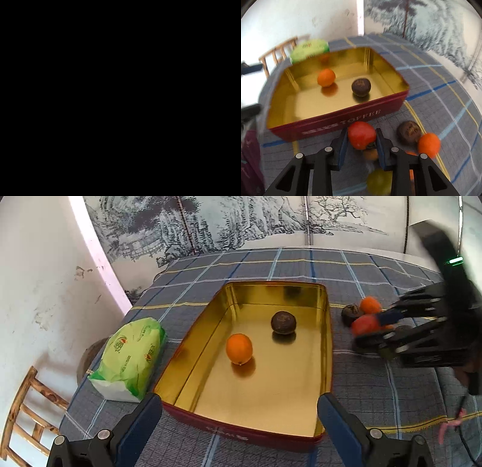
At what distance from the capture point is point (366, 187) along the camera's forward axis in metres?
0.092

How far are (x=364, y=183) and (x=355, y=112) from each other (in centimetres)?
10.1

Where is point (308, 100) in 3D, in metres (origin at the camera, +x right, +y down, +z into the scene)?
(-0.112, 0.004, 0.188)

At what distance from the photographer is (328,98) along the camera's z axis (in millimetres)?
191

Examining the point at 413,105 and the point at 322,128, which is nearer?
the point at 322,128

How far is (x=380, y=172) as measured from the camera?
85mm

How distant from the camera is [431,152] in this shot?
3.78 inches

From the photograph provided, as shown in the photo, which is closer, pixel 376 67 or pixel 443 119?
pixel 443 119

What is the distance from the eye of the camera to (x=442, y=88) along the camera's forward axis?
22.3 cm

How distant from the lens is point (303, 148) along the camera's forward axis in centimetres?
12.4

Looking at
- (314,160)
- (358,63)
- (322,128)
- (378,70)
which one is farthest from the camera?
(358,63)

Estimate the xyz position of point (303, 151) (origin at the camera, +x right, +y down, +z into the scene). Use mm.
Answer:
(-93, 84, 121)

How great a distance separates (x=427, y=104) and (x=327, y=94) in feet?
0.715

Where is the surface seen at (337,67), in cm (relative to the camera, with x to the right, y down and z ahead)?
(-6.7, -8.6, 25.7)

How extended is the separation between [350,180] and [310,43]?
0.378 metres

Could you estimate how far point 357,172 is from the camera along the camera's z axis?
10.7 cm

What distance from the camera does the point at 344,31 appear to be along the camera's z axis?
0.877 m

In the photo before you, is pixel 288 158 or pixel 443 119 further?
pixel 443 119

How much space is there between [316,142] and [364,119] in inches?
3.41

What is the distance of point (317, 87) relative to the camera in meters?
0.211

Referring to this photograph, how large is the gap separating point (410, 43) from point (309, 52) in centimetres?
51.7

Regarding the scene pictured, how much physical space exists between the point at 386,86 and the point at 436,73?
9.31 inches

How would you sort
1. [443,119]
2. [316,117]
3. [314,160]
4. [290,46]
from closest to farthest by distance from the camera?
[314,160]
[316,117]
[443,119]
[290,46]
